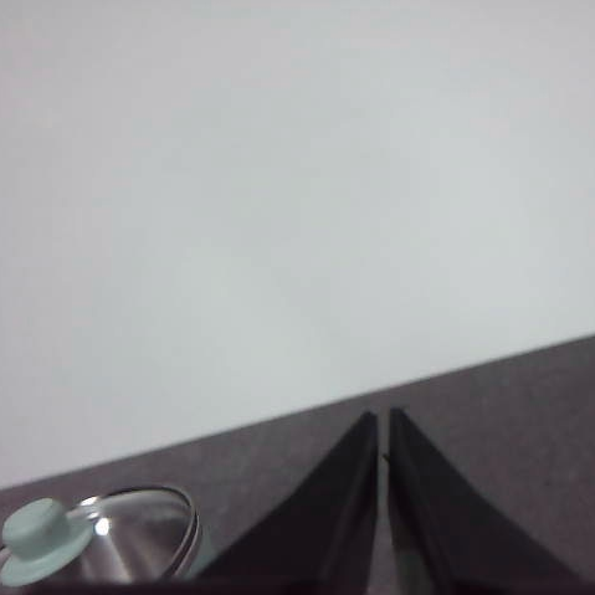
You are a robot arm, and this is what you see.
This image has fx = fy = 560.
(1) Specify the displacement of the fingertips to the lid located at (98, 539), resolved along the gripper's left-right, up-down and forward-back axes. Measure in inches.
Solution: left by 6.7 inches / down by 7.4 inches / forward by 6.2 inches
